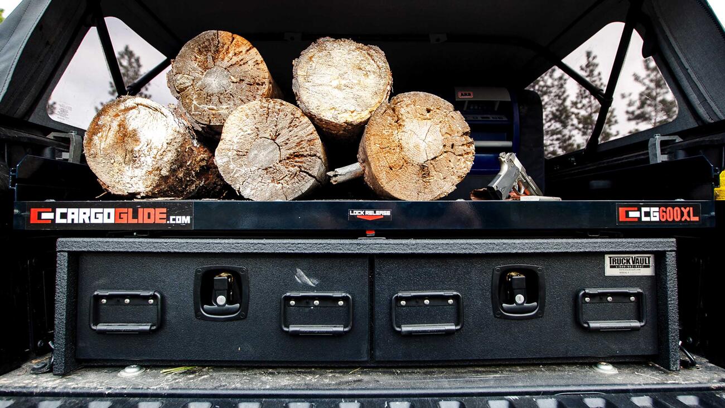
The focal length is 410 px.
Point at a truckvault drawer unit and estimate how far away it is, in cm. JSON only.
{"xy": [362, 299], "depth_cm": 79.5}
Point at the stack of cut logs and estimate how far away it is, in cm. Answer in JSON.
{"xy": [278, 127], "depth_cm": 88.2}
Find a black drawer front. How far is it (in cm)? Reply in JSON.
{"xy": [213, 326], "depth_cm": 79.8}
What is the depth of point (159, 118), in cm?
89.9
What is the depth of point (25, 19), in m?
0.872
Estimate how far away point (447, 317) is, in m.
0.792
